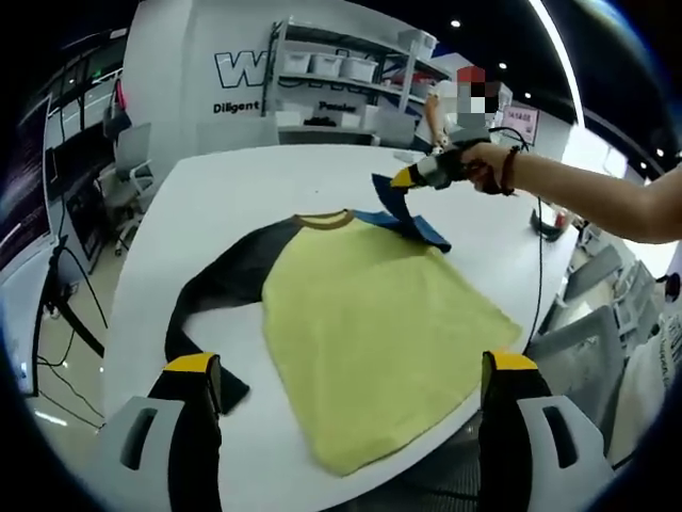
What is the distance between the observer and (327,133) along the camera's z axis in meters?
2.413

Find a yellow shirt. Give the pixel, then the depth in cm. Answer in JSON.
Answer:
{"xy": [373, 320], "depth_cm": 29.1}

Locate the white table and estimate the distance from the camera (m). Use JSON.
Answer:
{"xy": [213, 213], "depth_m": 0.446}

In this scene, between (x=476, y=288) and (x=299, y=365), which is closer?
(x=299, y=365)

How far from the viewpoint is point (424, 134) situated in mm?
1643

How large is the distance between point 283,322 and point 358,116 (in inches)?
101.78

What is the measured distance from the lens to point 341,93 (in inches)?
93.75

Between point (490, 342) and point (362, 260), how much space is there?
25.4cm

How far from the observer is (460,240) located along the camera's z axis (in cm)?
50.4

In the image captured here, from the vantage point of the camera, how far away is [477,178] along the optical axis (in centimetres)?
27.3

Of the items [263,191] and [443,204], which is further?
[443,204]

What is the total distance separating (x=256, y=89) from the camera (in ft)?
6.154

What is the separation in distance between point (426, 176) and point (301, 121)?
2.112 meters

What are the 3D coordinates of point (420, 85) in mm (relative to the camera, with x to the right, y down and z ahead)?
(973, -2223, 2227)

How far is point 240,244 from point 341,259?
171 mm

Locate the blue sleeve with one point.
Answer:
[410,219]

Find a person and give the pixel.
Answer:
(453, 107)

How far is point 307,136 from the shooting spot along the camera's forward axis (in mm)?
2331

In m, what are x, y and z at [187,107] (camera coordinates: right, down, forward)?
(-1.688, -1.576, 1.552)

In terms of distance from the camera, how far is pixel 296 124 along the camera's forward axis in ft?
6.194

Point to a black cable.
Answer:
(540,288)

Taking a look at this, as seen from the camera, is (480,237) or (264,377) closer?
(264,377)
